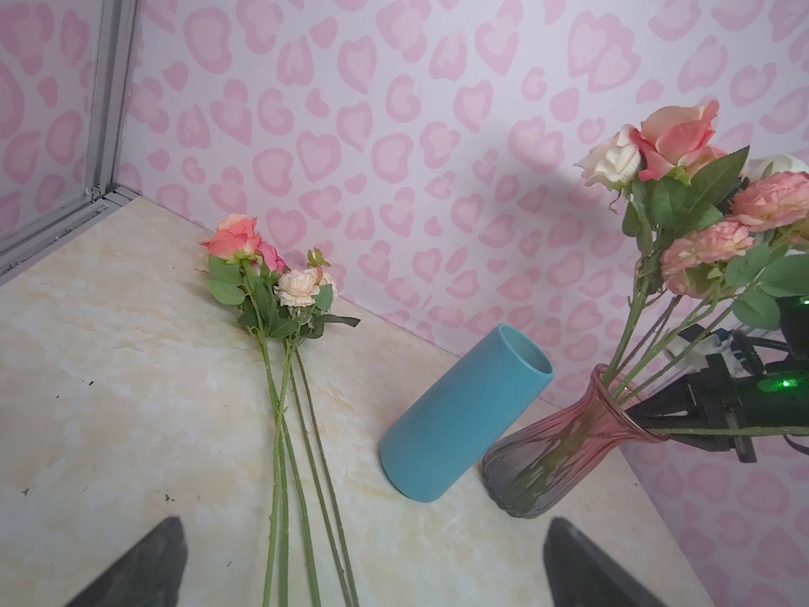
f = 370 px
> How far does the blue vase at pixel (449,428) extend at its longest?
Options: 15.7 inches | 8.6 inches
8.6 inches
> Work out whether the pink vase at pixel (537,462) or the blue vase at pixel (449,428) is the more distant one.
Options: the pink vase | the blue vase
the pink vase
